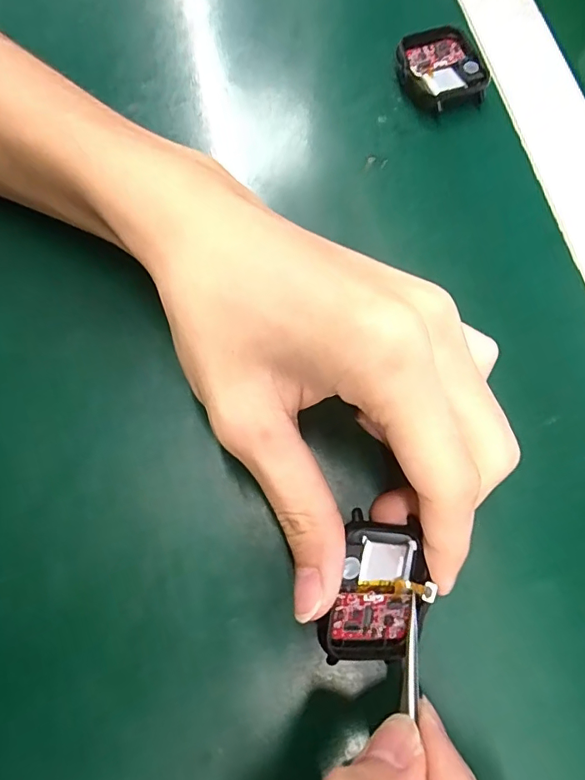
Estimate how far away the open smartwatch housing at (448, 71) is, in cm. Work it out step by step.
Endpoints: (396, 74), (490, 74)
Real size ≈ 4.8 cm
Size in the image = 490 - 396 = 94 px
Focal length ≈ 480 px
Distance from the camera = focal length * real size / size in the image = 480 * 4.8 / 94 = 24.5 cm
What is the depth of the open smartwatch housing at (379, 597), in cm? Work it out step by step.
Endpoints: (410, 518), (368, 661)
Real size ≈ 5.0 cm
Size in the image = sqrt((410 - 368)^2 + (661 - 518)^2) = 149 px
Distance from the camera = focal length * real size / size in the image = 480 * 5.0 / 149 = 16.1 cm
